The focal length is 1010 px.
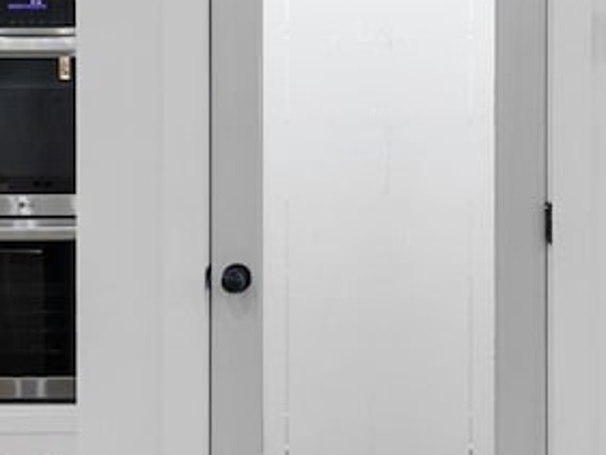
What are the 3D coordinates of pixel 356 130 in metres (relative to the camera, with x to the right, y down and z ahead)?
(0.13, -0.23, 2.37)

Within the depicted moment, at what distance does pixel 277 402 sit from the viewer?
2.43m

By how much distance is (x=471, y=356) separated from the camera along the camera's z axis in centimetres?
240

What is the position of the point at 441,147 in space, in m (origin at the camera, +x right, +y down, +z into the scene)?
(0.33, -0.19, 2.37)

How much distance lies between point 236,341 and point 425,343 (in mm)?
450

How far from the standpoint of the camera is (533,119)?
7.67 feet

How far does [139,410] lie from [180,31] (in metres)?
0.89

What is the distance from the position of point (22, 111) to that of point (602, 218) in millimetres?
1953

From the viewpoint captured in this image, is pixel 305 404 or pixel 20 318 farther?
pixel 20 318

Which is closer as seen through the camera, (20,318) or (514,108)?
(514,108)

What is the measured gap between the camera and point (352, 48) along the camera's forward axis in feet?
7.72

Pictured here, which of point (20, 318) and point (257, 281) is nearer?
point (257, 281)

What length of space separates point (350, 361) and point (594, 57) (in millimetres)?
928

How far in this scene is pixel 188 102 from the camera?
92.2 inches

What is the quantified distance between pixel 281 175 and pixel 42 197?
128 centimetres

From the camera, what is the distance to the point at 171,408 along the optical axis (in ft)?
7.86

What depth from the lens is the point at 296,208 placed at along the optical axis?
2.39m

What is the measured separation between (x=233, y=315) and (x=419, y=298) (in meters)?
0.44

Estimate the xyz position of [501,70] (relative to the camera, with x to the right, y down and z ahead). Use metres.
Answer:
(0.47, -0.37, 2.33)

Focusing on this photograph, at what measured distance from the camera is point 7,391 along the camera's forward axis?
343 centimetres

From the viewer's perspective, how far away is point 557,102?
2.32m
